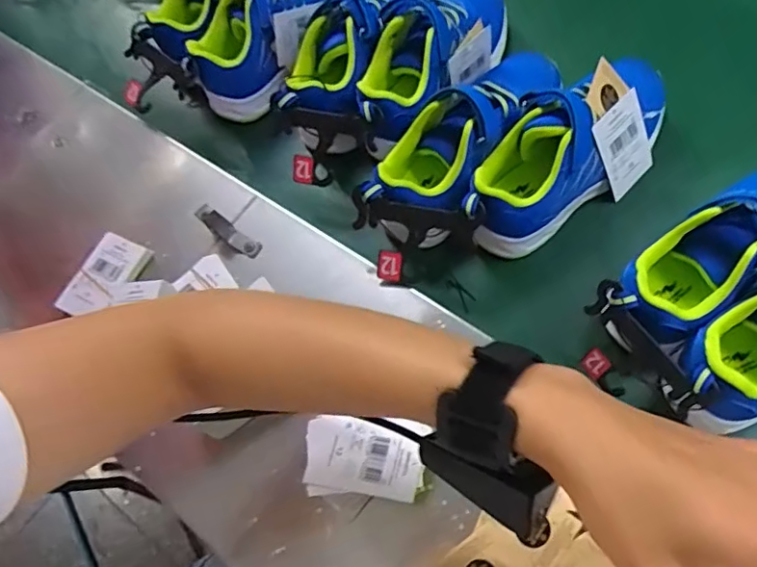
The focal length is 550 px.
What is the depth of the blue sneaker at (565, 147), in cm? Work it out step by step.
Opposite edges: (472, 223), (662, 79)
Physical size across the view ≈ 19.5 cm
Apparent size = √((662 - 472)² + (223 - 79)²) = 238 px
Depth = focal length × physical size / apparent size = 550 × 19.5 / 238 = 45.1 cm
